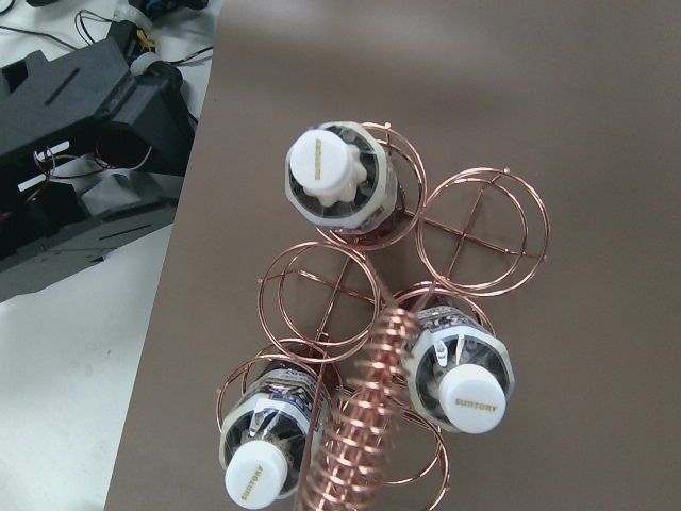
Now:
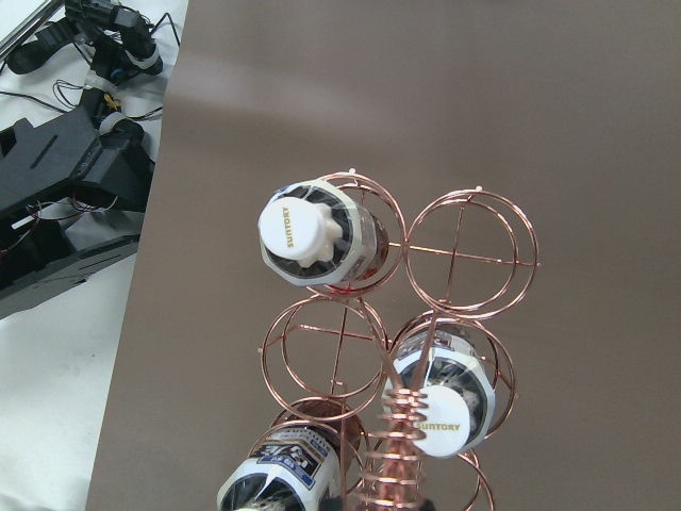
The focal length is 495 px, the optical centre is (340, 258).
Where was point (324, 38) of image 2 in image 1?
out of view
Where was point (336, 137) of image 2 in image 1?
[439, 74]
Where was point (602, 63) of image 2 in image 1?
out of view
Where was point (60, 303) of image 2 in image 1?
[71, 287]
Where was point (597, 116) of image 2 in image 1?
out of view
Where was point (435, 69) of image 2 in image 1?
out of view
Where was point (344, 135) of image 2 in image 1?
[449, 71]
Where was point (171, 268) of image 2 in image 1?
[218, 240]
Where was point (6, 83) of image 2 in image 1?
[18, 19]
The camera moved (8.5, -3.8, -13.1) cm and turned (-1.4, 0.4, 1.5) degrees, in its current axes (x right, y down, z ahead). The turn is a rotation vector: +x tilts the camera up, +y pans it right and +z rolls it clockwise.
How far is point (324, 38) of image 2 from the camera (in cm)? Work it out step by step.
In image 1: out of view, so can't triangulate
Estimated depth ≈ 56.0 cm
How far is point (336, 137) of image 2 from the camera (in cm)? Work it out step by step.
In image 1: (439, 74)
Lens distortion: small
Corrected for the turn = (439, 74) rotated by (1.4, -0.4, -1.5) degrees = (431, 58)
Parallax in x = 431 − 336 = 95 px
Pixels from centre = 431 − 340 = 91 px
Depth = (focal length × move right − pixels from centre × move ahead) ÷ parallax = (495 × 8.5 − 91 × (-13.1)) ÷ 95 = (4207.5 − (-1192.1)) ÷ 95 = 5399.6 ÷ 95 = 56.8 cm
